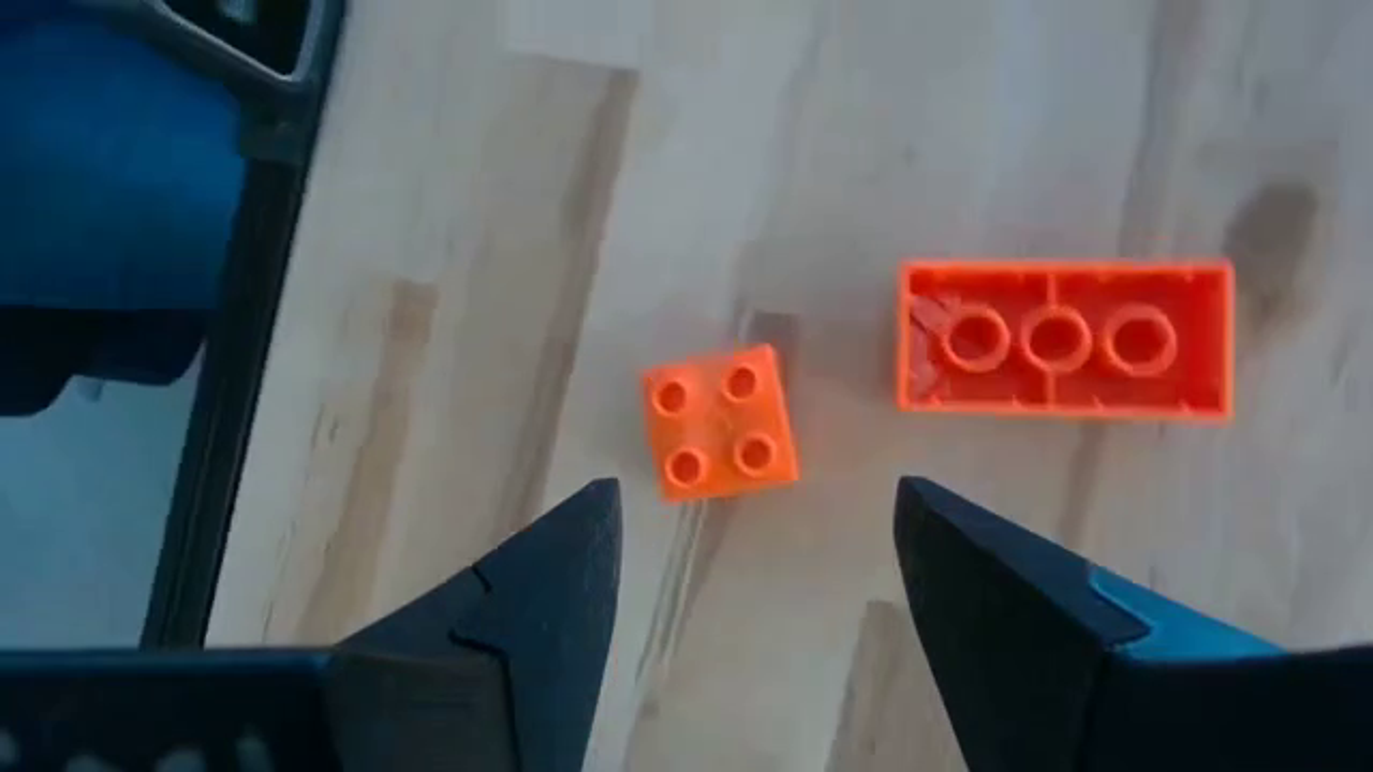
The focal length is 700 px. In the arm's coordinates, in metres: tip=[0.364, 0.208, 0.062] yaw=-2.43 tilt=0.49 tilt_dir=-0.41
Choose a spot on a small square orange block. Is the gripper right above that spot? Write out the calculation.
Small square orange block: at (721, 421)
Spot straight below the gripper: (803, 480)
Gap right in the picture: about -0.016 m
Gap up in the picture: about 0.014 m
Picture right, in the arm's axes = (cos(yaw), sin(yaw)) = (cos(-2.43), sin(-2.43)) = (-0.757, -0.653)
Picture up, in the arm's axes = (-sin(yaw), cos(yaw)) = (0.653, -0.757)
Move = gap right * picture right + gap up * picture up = -0.016 * (-0.757, -0.653) + 0.014 * (0.653, -0.757) = (0.021, 0.000) m
New position = tip + move = (0.364, 0.208) + (0.021, 0.000) = (0.385, 0.208) m
Distance to move = sqrt(0.021^2 + 0.000^2) = 0.021 m
Lined up (within 0.02 m)? 0.021 >= 0.02, so no
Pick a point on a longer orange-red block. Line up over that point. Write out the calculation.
Longer orange-red block: at (1067, 339)
Spot straight below the gripper: (803, 480)
Gap right in the picture: about 0.057 m
Gap up in the picture: about 0.030 m
Picture right, in the arm's axes = (cos(yaw), sin(yaw)) = (cos(-2.43), sin(-2.43)) = (-0.757, -0.653)
Picture up, in the arm's axes = (-sin(yaw), cos(yaw)) = (0.653, -0.757)
Move = gap right * picture right + gap up * picture up = 0.057 * (-0.757, -0.653) + 0.030 * (0.653, -0.757) = (-0.024, -0.060) m
New position = tip + move = (0.364, 0.208) + (-0.024, -0.060) = (0.340, 0.148) m
Distance to move = sqrt((-0.024)^2 + (-0.060)^2) = 0.065 m
Lined up already (within 0.02 m)? 0.065 >= 0.02, so no
